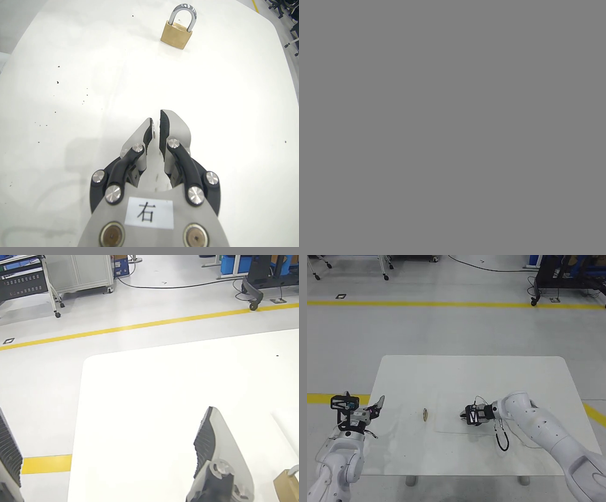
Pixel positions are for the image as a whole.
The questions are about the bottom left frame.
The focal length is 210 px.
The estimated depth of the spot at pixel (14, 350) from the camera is 2.01 metres.
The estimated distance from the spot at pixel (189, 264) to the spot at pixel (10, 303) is 3.07 metres.
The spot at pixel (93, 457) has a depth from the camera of 0.30 metres.
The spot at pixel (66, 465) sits 1.03 metres from the camera.
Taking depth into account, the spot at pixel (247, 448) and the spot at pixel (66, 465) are 0.99 metres apart.
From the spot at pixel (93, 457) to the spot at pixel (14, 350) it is 2.22 metres.
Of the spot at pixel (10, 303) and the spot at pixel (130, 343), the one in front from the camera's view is the spot at pixel (130, 343).
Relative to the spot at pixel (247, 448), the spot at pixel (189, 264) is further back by 3.41 metres.
